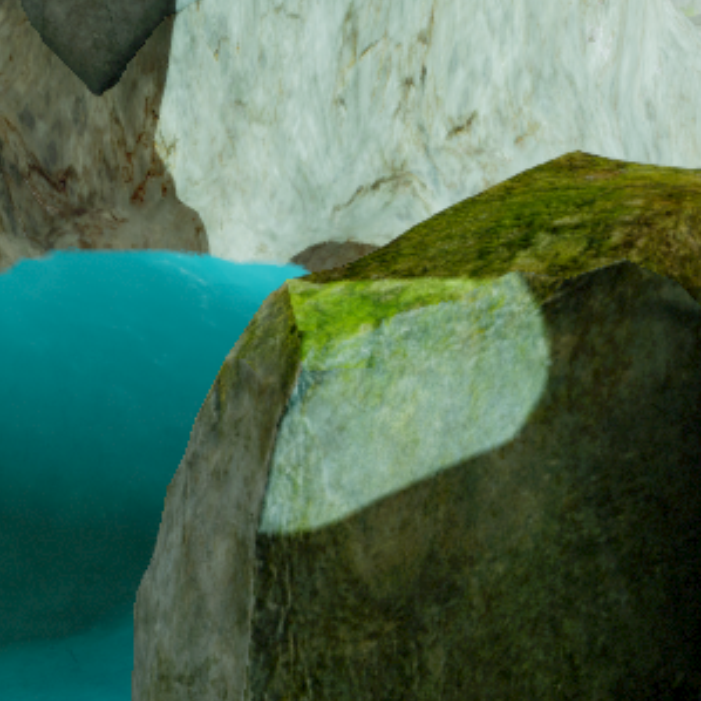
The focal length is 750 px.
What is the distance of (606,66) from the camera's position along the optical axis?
26.7 meters

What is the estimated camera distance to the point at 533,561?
3.99 metres

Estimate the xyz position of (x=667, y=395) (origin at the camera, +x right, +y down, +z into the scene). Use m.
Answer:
(1.54, 0.26, 3.99)

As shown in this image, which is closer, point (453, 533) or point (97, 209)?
point (453, 533)

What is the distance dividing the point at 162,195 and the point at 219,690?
16501mm

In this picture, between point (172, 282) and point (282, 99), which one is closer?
point (172, 282)

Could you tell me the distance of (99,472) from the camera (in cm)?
1589

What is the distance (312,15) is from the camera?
66.1ft

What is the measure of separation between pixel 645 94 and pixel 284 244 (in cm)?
1590

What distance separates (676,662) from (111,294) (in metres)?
15.7

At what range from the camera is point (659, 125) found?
29.9m

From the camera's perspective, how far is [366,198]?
20.6 m

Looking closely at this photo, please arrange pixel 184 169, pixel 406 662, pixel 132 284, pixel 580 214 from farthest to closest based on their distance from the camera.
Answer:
pixel 184 169
pixel 132 284
pixel 580 214
pixel 406 662

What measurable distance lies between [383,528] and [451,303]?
48.3 inches

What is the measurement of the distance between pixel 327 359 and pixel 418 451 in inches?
26.7

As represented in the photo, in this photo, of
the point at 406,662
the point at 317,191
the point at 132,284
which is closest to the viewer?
the point at 406,662

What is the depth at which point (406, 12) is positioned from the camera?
823 inches

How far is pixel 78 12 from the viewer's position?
1723 cm

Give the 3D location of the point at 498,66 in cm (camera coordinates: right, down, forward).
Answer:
(378, -737, 2304)

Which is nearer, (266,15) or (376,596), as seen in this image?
(376,596)

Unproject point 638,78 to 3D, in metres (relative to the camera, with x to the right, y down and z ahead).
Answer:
(9.25, -8.58, 28.78)

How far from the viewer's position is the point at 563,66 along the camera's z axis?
24758 millimetres

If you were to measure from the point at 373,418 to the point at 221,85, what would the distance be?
17154 millimetres
